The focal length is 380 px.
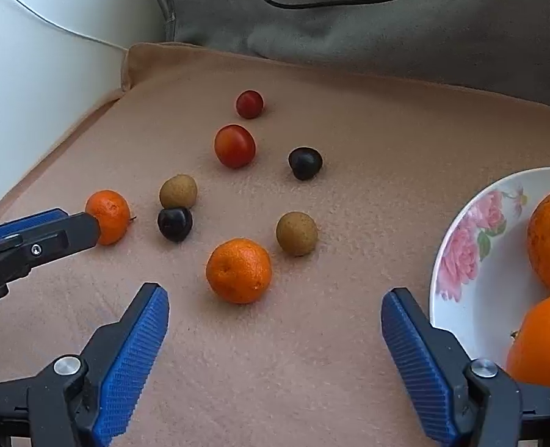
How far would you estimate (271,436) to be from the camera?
16.3cm

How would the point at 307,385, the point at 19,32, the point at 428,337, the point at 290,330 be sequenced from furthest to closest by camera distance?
1. the point at 19,32
2. the point at 290,330
3. the point at 307,385
4. the point at 428,337

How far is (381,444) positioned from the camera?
5.87 inches

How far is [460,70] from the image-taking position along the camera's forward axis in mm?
254

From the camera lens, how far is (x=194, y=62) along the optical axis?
1.318 ft

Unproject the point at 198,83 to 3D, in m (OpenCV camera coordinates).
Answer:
(-0.086, -0.154, 0.392)

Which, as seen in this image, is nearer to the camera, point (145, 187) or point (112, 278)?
point (112, 278)

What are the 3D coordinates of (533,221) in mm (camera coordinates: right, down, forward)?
(132, 2, 160)

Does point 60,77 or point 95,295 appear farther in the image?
point 60,77

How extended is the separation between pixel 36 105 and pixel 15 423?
39.2 centimetres

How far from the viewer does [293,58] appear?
34.4 cm

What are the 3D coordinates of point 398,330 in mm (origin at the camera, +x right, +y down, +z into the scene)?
(35, 31, 101)

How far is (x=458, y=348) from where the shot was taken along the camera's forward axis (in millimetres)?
82

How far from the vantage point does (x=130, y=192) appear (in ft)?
1.002

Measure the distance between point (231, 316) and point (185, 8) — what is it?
36.4 cm

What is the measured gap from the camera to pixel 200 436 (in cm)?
16.8

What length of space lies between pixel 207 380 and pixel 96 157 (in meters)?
0.268

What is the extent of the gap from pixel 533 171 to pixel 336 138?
153 millimetres

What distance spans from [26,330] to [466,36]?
1.282ft

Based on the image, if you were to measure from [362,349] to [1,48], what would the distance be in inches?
16.41

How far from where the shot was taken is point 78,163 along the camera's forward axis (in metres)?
0.353

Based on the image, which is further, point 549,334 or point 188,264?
point 188,264

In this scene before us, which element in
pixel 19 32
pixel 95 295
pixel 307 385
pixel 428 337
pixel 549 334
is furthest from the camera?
pixel 19 32
